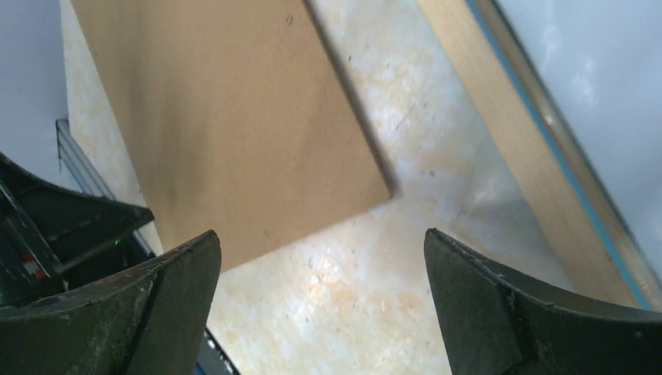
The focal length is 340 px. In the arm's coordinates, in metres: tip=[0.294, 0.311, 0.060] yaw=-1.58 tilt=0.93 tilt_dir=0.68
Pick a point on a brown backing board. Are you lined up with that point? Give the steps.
Brown backing board: pixel (548, 191)
Going straight down, the gripper lands at: (376, 215)
Offset right in the image ≈ 0.080 m
Offset up in the image ≈ 0.028 m
Image right, in the arm's axes = (cos(yaw), sin(yaw)) = (cos(-1.58), sin(-1.58)) = (-0.009, -1.000)
Image up, in the arm's axes = (-sin(yaw), cos(yaw)) = (1.000, -0.009)
Move = offset right · image right + offset up · image up = 0.080 · (-0.009, -1.000) + 0.028 · (1.000, -0.009) = (0.027, -0.080) m
Goal = tip + move = (0.294, 0.311) + (0.027, -0.080) = (0.321, 0.231) m
Distance to move = √(0.027² + (-0.080)²) = 0.084 m
Lined up (within 0.02 m)? 0.084 ≥ 0.02, so no
